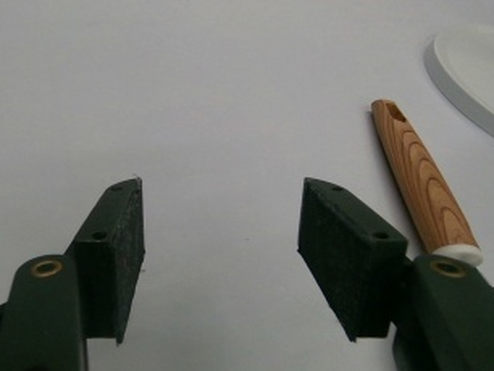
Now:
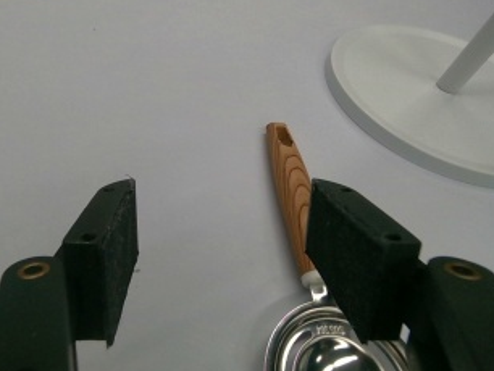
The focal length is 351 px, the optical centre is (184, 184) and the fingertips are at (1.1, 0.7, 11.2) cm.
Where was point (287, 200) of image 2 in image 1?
[409, 173]
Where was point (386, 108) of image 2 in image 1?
out of view
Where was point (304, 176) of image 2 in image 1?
[425, 151]
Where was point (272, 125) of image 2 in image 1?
[379, 101]
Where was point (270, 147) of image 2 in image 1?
[379, 122]
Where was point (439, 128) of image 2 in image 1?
out of view
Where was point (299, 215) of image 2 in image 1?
[426, 188]
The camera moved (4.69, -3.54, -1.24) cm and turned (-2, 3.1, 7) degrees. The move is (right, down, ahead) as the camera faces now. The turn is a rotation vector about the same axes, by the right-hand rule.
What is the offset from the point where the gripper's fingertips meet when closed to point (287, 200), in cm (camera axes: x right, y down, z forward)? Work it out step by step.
Same point in image 1: (409, 173)
Lens distortion: small
With the camera's turn undone = (409, 173) rotated by (2, -3.1, -7) degrees = (380, 136)
Disparity in x = 380 - 287 = 93 px
Pixels from centre = 380 - 184 = 196 px
Depth = (focal length * move right - pixels from centre * move ahead) / disparity = (351 * 4.69 - 196 * (-1.24)) / 93 = (1646.19 - (-243.04)) / 93 = 1889.23 / 93 = 20.3 cm
Right of the camera = (x - centre x) * depth / focal length = (287 - 184) * 20.3 / 351 = 6.0 cm
Down from the camera = (y - centre y) * depth / focal length = (200 - 184) * 20.3 / 351 = 0.9 cm
Offset = (right, down, depth) - fingertips = (6.0, 0.9, 20.3) - (1.1, 0.7, 11.2) = (4.9, 0.2, 9.1) cm
Between the fingers? no
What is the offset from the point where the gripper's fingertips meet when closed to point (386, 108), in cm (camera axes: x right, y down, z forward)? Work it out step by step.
Same point in image 1: out of view, so can't triangulate
Estimated depth ≈ 27.3 cm
Right of the camera ≈ 15.9 cm
Down from the camera ≈ -6.0 cm
Offset = (right, down, depth) - fingertips = (15.9, -6.0, 27.3) - (1.1, 0.7, 11.2) = (14.8, -6.7, 16.1) cm
Between the fingers? no
